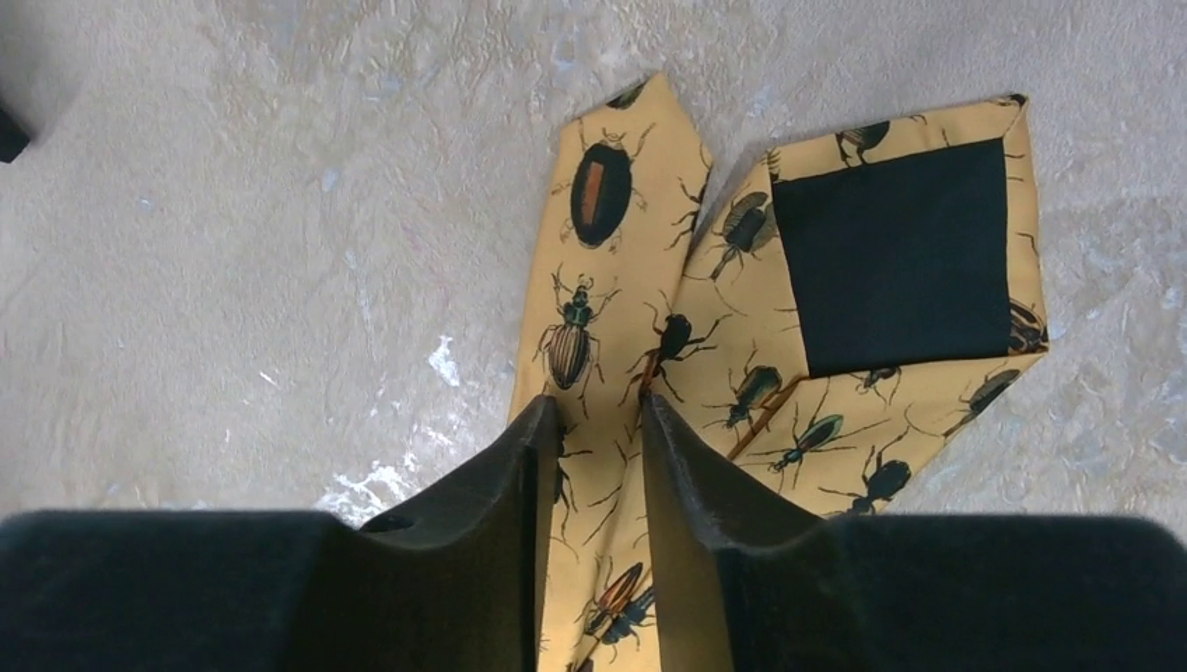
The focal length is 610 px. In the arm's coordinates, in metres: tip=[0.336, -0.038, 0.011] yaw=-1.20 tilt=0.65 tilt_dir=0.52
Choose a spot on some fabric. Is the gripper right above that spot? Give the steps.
Fabric: pixel (830, 335)
Spot straight below the gripper: (598, 408)
Offset right in the picture: about 0.053 m
Offset up in the picture: about 0.020 m
Picture right, in the arm's axes = (cos(yaw), sin(yaw)) = (cos(-1.20), sin(-1.20)) = (0.362, -0.932)
Picture up, in the arm's axes = (-sin(yaw), cos(yaw)) = (0.932, 0.362)
Move = offset right * picture right + offset up * picture up = 0.053 * (0.362, -0.932) + 0.020 * (0.932, 0.362) = (0.038, -0.042) m
New position = tip + move = (0.336, -0.038) + (0.038, -0.042) = (0.374, -0.080) m
Distance to move = sqrt(0.038^2 + (-0.042)^2) = 0.057 m
Lined up (within 0.02 m)? 0.057 >= 0.02, so no
